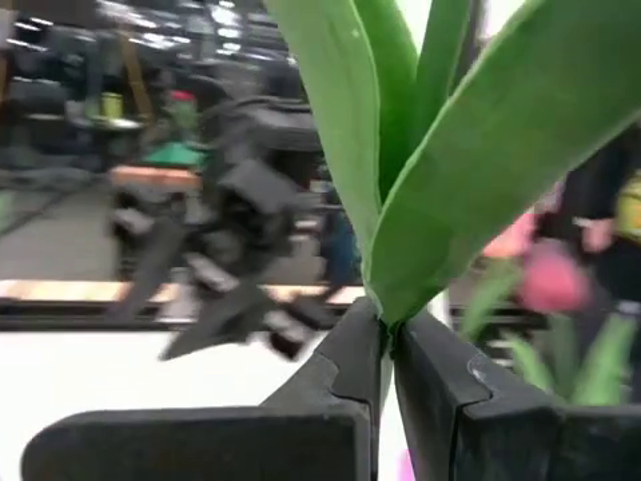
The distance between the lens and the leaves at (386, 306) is 3.4 inches.
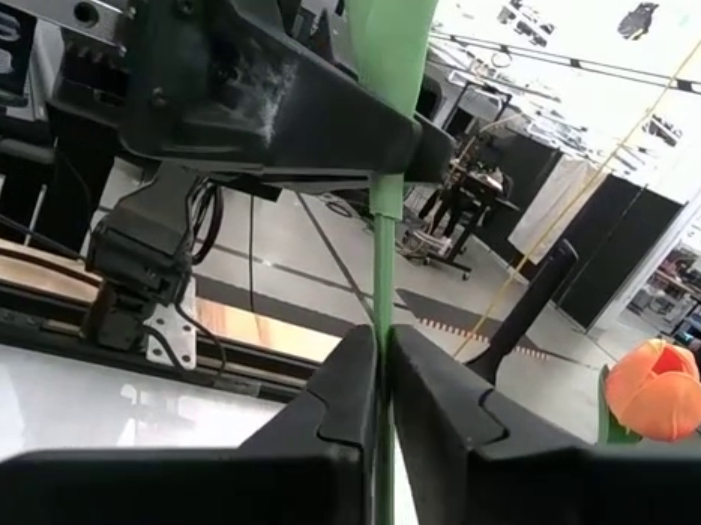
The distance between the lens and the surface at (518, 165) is 205.8 inches.
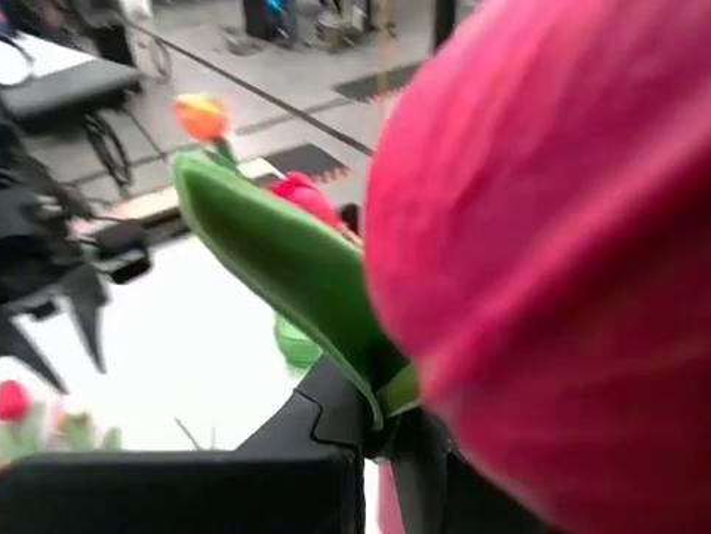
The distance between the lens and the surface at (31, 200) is 13.1 inches.
